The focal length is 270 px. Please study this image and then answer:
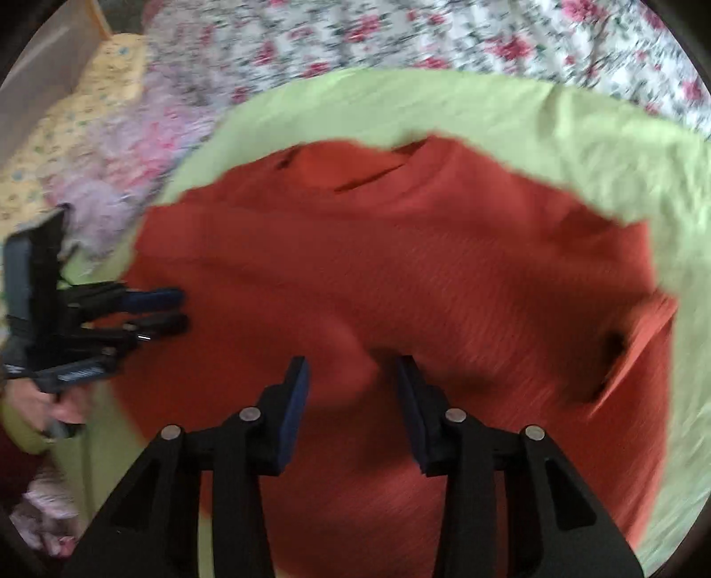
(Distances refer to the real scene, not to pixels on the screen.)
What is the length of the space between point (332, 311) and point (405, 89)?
238 millimetres

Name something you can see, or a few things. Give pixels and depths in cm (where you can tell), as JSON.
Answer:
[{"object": "pink ruffled fabric", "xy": [133, 147]}, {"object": "short sleeve", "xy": [640, 351]}, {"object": "yellow patterned pillow", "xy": [66, 133]}, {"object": "green cloth", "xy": [510, 116], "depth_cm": 16.6}]

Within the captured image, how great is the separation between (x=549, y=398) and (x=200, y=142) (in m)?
0.538

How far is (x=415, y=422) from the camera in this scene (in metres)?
0.079

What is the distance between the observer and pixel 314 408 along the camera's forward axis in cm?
11.6

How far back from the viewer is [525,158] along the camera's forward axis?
0.153m

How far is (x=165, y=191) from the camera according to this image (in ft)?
1.133

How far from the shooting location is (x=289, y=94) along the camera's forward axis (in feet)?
0.977

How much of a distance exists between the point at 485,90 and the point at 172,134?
0.471 metres

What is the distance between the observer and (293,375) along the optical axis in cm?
9.8

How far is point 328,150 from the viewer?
18.9 cm

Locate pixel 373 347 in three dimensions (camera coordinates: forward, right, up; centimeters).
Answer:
(12.1, 0.9, -2.3)

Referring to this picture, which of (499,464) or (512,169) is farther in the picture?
(512,169)

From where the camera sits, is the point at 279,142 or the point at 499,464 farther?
the point at 279,142

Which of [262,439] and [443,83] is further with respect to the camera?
[443,83]

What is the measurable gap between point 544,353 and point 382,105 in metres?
0.251

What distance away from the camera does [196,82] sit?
344 millimetres

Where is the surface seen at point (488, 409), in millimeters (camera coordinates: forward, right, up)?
(96, 56, -47)
